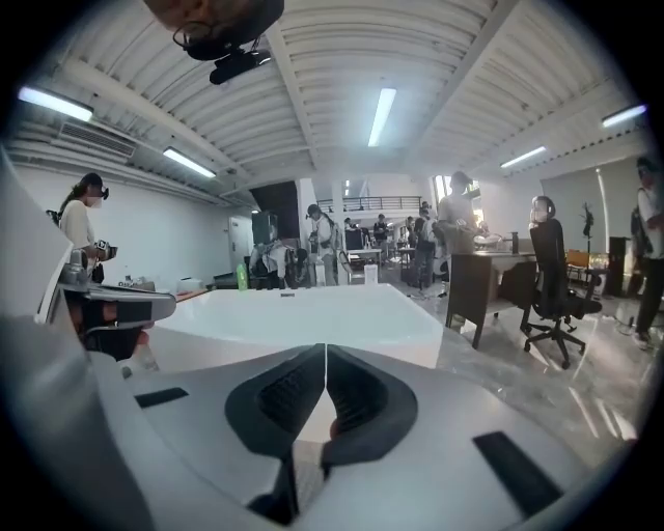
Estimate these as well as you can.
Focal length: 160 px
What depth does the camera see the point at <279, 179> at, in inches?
132.1 in
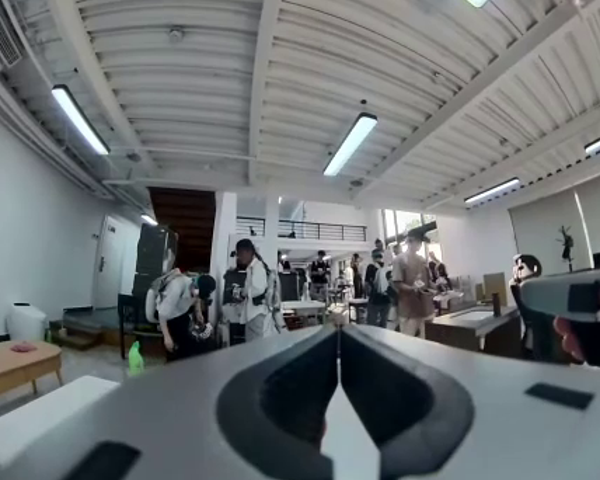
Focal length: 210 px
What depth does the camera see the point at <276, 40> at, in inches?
50.1 in
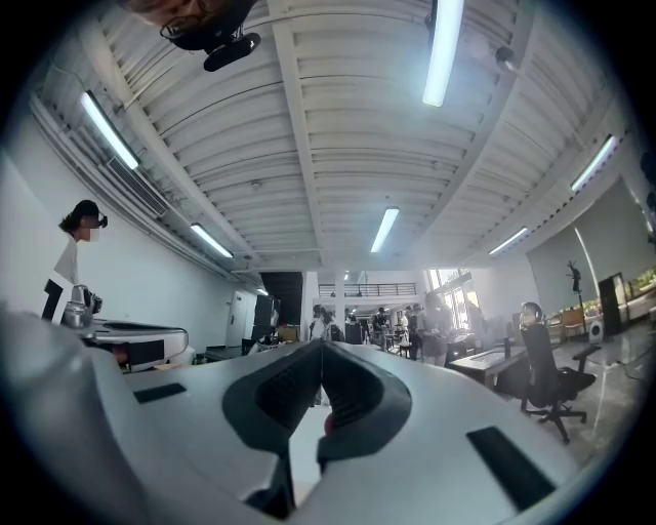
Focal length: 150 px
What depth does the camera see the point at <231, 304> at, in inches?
182.4 in
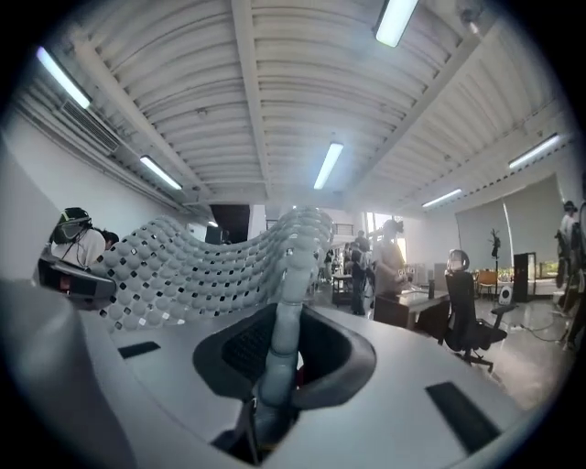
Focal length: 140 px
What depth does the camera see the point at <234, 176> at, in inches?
110.3 in
